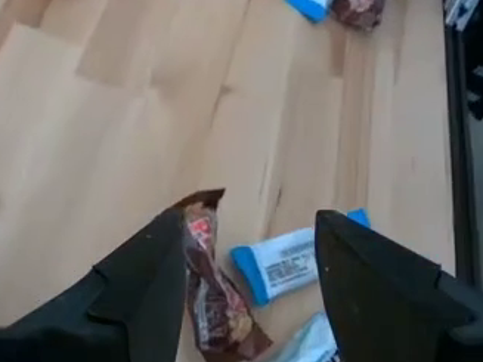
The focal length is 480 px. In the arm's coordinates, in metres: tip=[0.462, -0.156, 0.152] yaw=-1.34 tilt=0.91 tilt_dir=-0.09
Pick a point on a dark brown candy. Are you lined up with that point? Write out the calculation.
Dark brown candy: pixel (232, 340)
Going straight down, the gripper lands at: (116, 324)
Offset right in the image ≈ 0.055 m
Offset up in the image ≈ -0.007 m
Image right, in the arm's axes = (cos(yaw), sin(yaw)) = (cos(-1.34), sin(-1.34)) = (0.229, -0.973)
Image up, in the arm's axes = (-sin(yaw), cos(yaw)) = (0.973, 0.229)
Move = offset right × image right + offset up × image up = 0.055 × (0.229, -0.973) + (-0.007) × (0.973, 0.229) = (0.006, -0.055) m
New position = tip + move = (0.462, -0.156) + (0.006, -0.055) = (0.468, -0.211) m
Distance to move = √(0.006² + (-0.055)²) = 0.055 m
Lined up (within 0.02 m)? 0.055 ≥ 0.02, so no
